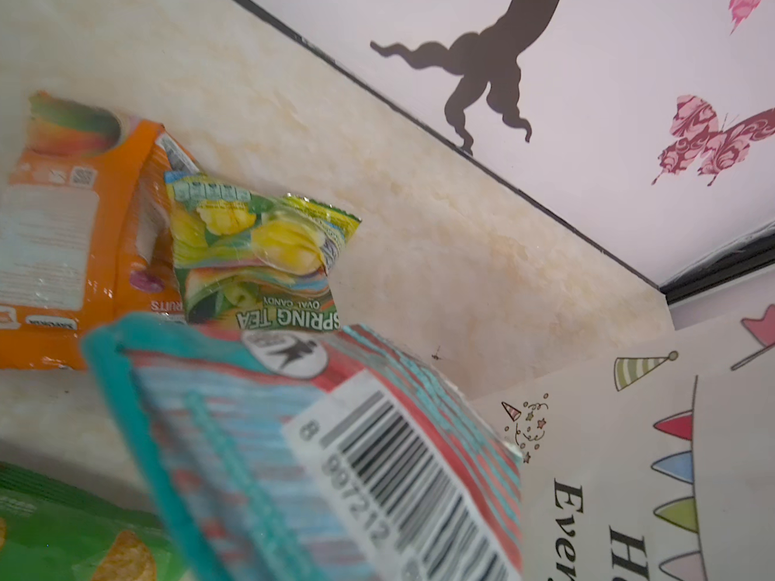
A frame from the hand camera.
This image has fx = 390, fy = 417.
<question>If this image were projected onto a see-through screen, is the orange packet located at (57,239) on the right or left for viewers behind the screen?</question>
<answer>right</answer>
<question>After a quarter turn clockwise, is the green-yellow packet located at (259,251) below or above the orange packet located at (57,239)?</question>
<answer>below</answer>
